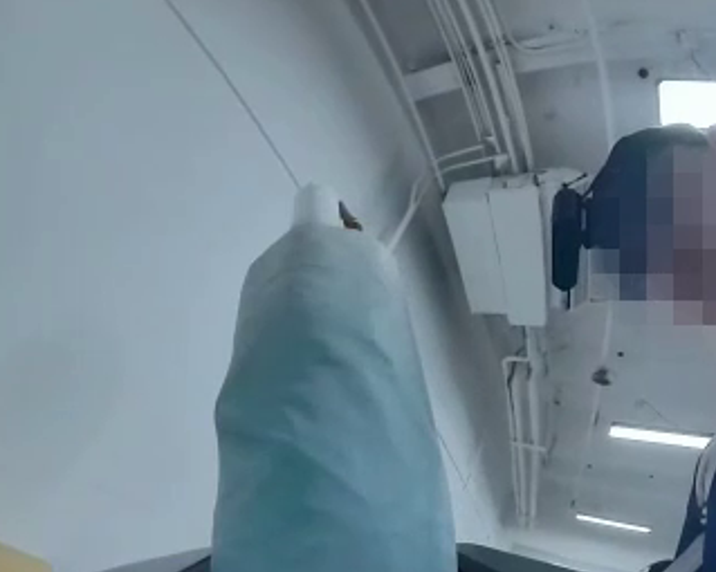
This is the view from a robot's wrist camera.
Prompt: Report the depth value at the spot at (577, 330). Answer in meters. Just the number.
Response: 3.30

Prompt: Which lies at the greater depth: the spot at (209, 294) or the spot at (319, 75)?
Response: spot at (319, 75)

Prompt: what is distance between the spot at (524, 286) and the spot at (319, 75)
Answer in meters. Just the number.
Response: 1.64

